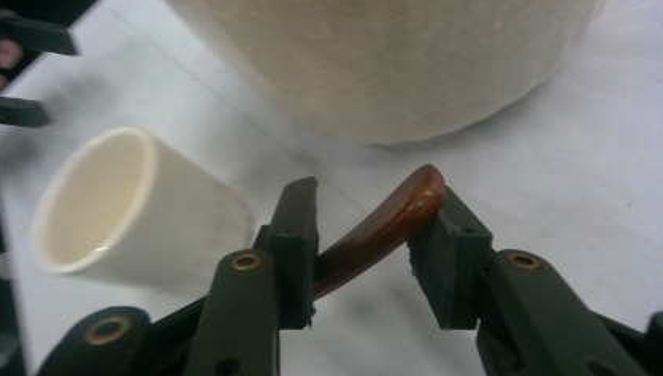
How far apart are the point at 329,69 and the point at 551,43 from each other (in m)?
0.073

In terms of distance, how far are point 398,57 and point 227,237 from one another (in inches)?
4.41

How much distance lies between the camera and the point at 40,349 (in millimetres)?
211

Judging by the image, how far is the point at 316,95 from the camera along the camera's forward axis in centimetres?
12.0

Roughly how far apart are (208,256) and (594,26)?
20.0 centimetres

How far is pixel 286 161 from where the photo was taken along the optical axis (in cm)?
19.4

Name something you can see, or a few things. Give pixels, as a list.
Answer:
- brown spoon [378,235]

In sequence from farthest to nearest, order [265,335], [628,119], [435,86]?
[628,119] > [435,86] > [265,335]

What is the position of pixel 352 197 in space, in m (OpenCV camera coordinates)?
(0.010, 0.005, 0.166)

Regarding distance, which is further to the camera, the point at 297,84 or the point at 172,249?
the point at 172,249

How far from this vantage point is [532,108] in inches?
5.83

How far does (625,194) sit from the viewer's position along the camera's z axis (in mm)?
122

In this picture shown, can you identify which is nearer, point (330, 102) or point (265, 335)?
point (265, 335)

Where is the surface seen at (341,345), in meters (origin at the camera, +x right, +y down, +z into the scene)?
(0.004, 0.064, 0.140)

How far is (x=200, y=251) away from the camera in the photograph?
14.9cm

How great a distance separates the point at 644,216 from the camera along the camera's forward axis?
0.384 ft

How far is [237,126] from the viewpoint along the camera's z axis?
0.225 m

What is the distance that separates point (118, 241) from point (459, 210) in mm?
111
